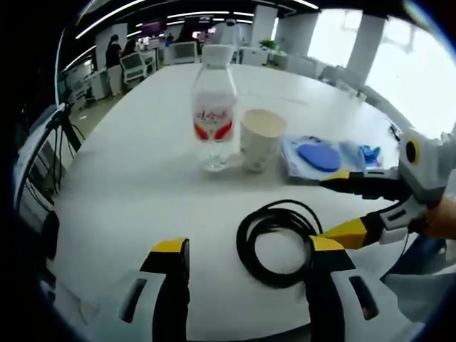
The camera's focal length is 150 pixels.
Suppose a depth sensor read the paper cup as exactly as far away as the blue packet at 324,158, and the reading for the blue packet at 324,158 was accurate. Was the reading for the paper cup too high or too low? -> Too high
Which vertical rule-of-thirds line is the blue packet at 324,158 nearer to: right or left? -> Right
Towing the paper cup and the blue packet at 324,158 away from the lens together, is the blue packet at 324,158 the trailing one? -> No
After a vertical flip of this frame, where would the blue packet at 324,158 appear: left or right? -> Right
